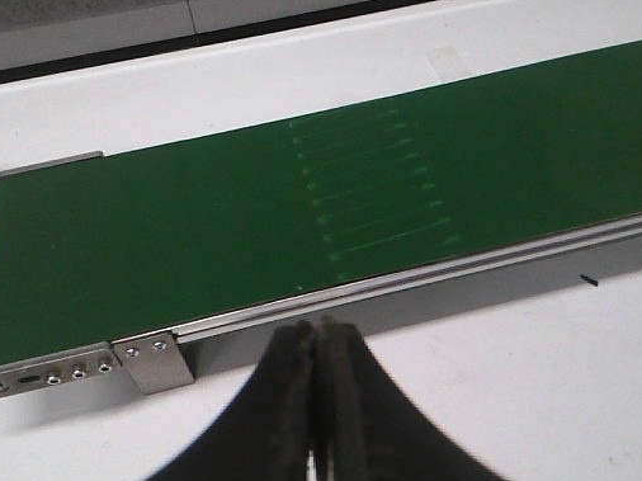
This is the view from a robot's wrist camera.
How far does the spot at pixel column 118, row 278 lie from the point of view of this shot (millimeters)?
378 mm
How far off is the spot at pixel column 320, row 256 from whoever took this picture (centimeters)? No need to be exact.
38 cm
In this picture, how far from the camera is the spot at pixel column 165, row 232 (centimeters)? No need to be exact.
40 cm
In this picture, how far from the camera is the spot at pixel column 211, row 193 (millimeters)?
414 mm
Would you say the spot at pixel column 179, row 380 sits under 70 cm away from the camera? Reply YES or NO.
YES
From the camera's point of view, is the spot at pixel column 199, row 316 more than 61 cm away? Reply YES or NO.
NO
